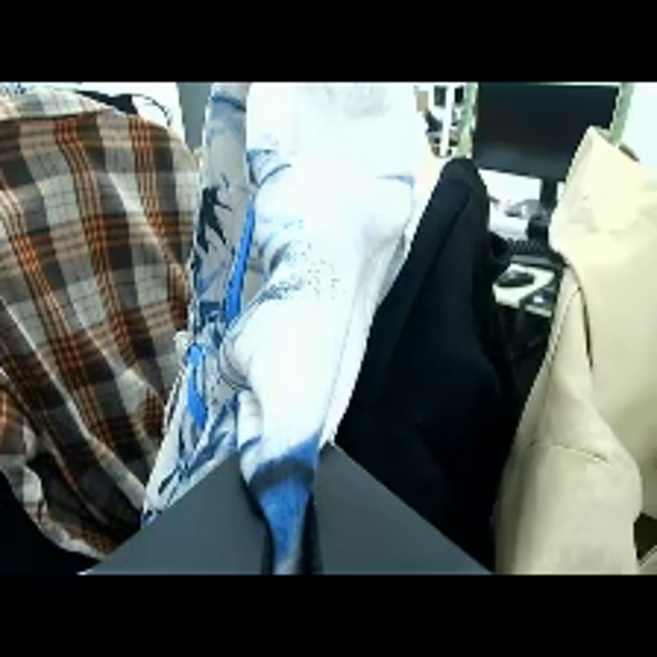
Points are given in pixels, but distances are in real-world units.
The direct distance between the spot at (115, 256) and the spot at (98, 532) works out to 386 millimetres.
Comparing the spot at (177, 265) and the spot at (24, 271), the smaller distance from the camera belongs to the spot at (24, 271).
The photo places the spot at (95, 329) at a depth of 929 millimetres.
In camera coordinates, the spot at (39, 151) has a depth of 878 millimetres.
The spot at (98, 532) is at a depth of 919 millimetres.
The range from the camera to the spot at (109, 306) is 956 millimetres.
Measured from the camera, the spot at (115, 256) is 962 millimetres away.
